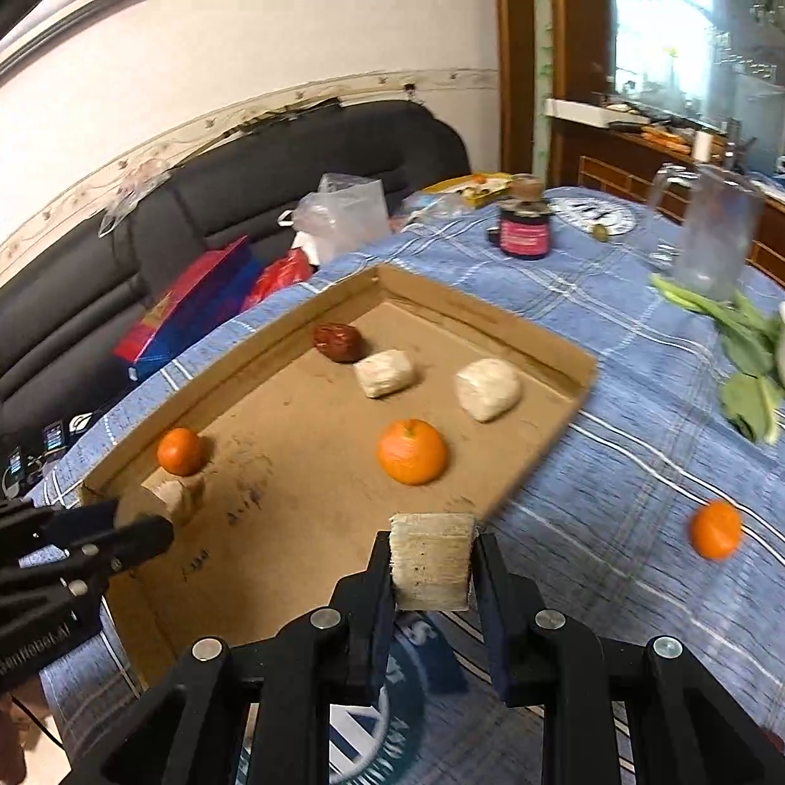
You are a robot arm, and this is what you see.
- For a robot that picked up the shallow cardboard tray @ (x=296, y=500), which way would it carry it to reach the white cut chunk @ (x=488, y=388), left or right in the frame?
- Right.
- So if the shallow cardboard tray @ (x=296, y=500) were to go to where the orange @ (x=410, y=448) is, what's that move in the camera's left/right, up/down and forward/back? Measure in cm.
- Right: 6.7 centimeters, up: 3.1 centimeters, back: 1.4 centimeters.
- Would the robot find the orange @ (x=410, y=448) narrow enough for its fingers, which open to 5.3 centimeters?
- Yes.
- Looking at this image, is the white cut chunk narrow enough for a gripper whose fingers open to 2 centimeters?
- No.
